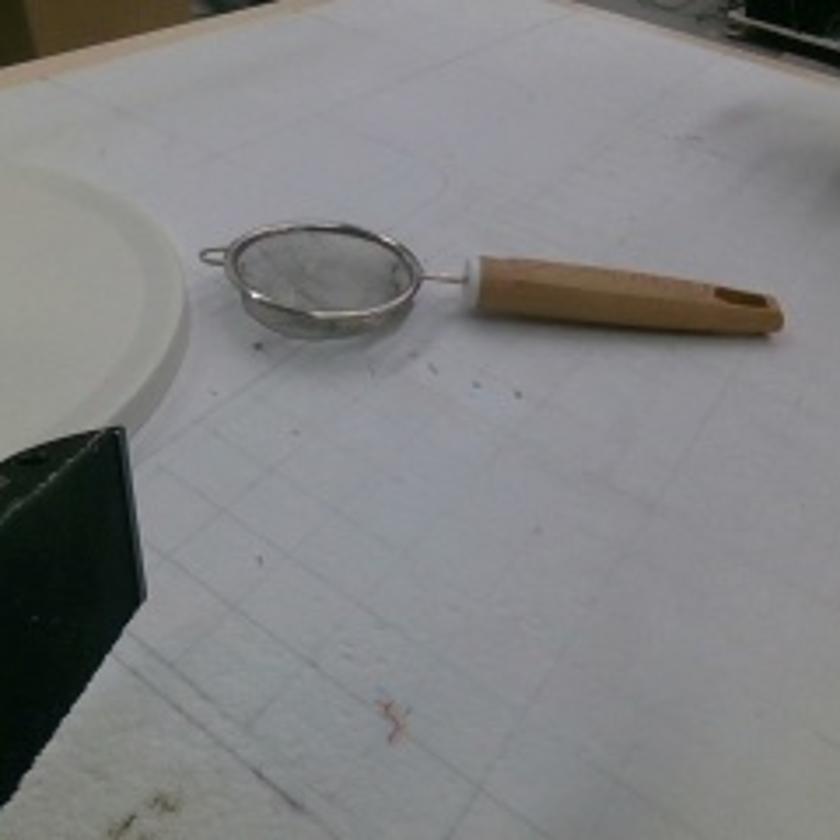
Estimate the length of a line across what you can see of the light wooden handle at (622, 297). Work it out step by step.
True span ≈ 12.2 cm
Edge pixels: (477, 282), (783, 315)
Apparent span = √((783 - 477)² + (315 - 282)²) = 308 px
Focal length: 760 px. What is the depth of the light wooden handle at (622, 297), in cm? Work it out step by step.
Depth = focal length · true span / apparent span = 760 · 12.2 / 308 = 30.1 cm
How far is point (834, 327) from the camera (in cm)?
31.5
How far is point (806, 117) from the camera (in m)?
0.505
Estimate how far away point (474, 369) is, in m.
0.266
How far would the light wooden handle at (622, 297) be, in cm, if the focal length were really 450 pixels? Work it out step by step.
Depth = focal length · true span / apparent span = 450 · 12.2 / 308 = 17.8 cm
